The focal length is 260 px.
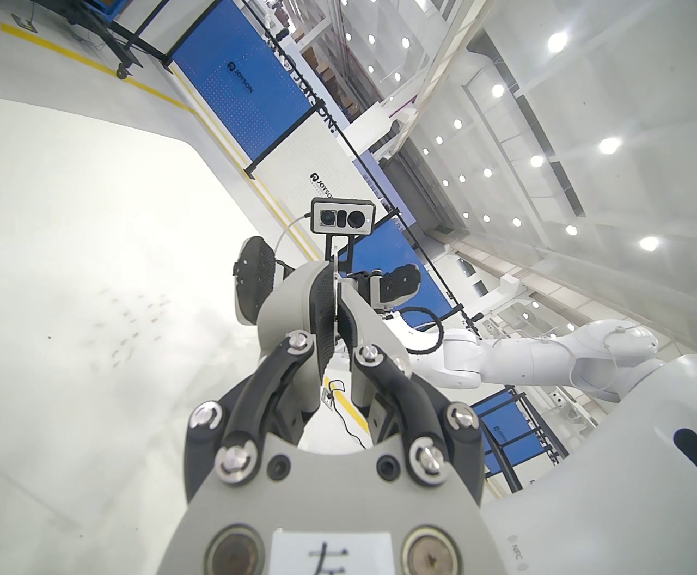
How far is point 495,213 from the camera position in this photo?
19.799 feet

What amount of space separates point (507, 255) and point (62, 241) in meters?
7.390

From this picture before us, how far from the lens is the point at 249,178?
3.046 meters

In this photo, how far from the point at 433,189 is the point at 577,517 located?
24.233 ft

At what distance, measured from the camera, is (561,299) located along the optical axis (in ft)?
16.753

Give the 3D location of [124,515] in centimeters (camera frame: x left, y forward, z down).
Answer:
(15.9, 17.4, 16.9)

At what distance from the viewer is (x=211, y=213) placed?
0.509 m

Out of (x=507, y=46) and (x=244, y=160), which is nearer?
(x=244, y=160)

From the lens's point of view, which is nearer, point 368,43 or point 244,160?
point 244,160

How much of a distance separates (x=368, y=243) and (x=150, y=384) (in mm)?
3022

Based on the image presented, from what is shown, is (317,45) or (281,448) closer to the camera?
(281,448)

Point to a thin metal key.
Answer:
(336, 286)

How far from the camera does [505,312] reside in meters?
6.116

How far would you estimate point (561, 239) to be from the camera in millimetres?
4881

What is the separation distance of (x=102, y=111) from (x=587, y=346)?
2365 mm

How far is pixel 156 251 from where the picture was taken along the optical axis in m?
0.338

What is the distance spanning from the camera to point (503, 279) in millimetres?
5634

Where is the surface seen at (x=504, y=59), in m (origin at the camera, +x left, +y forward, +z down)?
(-2.460, 3.585, -3.390)
